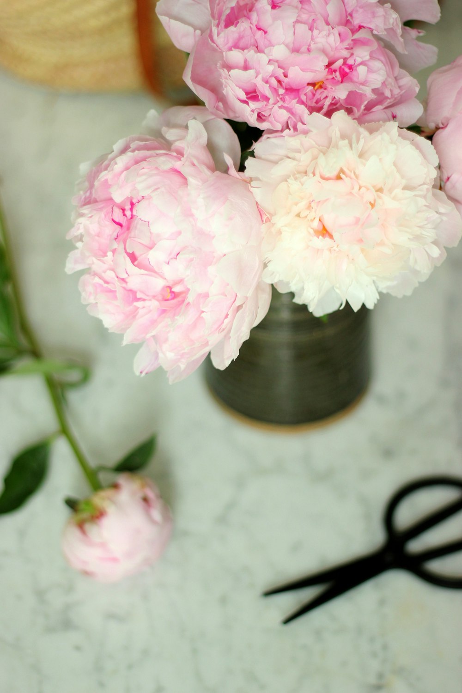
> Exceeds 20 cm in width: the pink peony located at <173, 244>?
no
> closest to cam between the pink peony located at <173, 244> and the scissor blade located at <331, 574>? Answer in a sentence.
Comparing the pink peony located at <173, 244> with the scissor blade located at <331, 574>, the nearer to the camera is the pink peony.
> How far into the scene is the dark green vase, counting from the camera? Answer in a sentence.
The distance from the camera to the dark green vase comes out to 68.1 cm.
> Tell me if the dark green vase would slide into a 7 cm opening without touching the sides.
no
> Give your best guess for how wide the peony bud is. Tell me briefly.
In reality, the peony bud is 6.6 cm wide.
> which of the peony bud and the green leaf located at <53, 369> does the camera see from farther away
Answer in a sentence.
From the camera's viewpoint, the farther of the peony bud and the green leaf located at <53, 369> is the green leaf.
